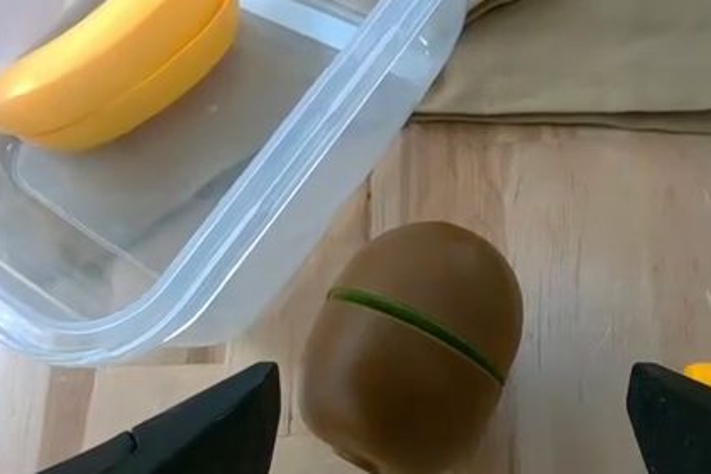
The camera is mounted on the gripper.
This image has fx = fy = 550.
Query: In 'from the camera, the yellow banana is on the ___ of the brown kiwi', which option is correct, left or right?
Result: Left.
Query: Suppose you trimmed away the right half of the picture. Would most of the yellow banana remain?
Result: Yes.
Query: If y coordinates were measured upward from the bottom edge of the photo, which of the brown kiwi or the yellow banana would have the larger y?
Result: The yellow banana.
